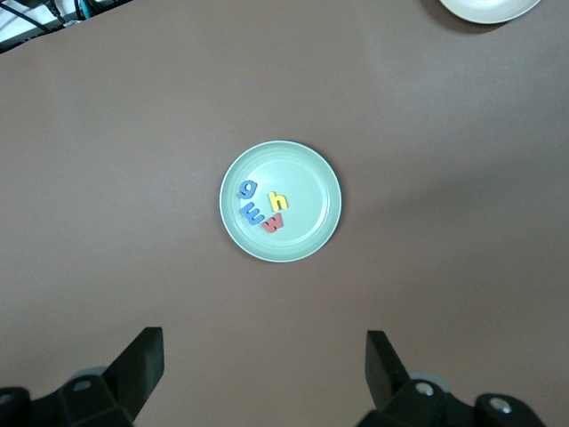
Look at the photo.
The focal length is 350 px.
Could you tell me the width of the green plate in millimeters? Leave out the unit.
199
